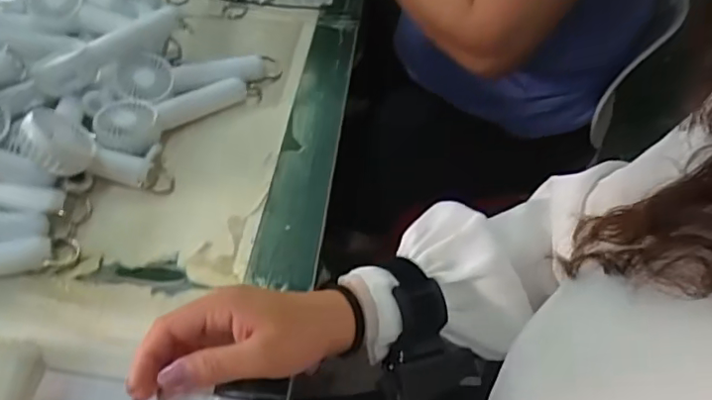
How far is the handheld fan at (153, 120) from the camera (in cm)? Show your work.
Endpoints: (92, 129), (246, 98)
True span ≈ 14.7 cm
Span in the image = √((246 - 92)² + (129 - 98)²) = 157 px
Focal length ≈ 570 px
Distance from the camera = focal length × true span / span in the image = 570 × 14.7 / 157 = 53.4 cm
